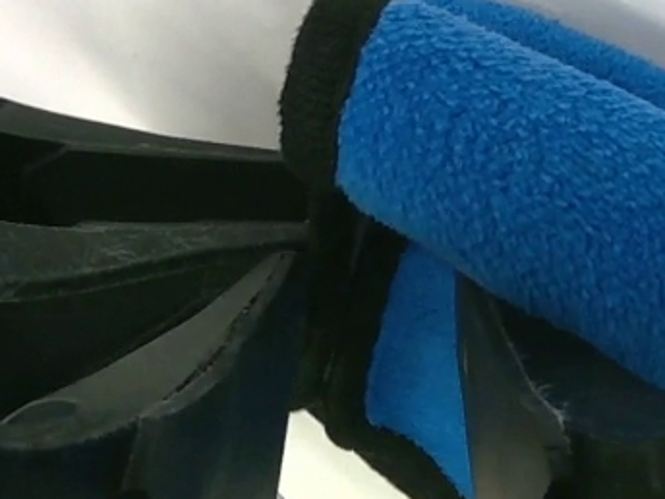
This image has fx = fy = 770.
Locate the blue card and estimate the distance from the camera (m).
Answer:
no blue card in this image
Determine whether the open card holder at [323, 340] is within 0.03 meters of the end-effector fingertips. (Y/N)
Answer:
not visible
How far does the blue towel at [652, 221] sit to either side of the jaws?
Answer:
0.034 meters right
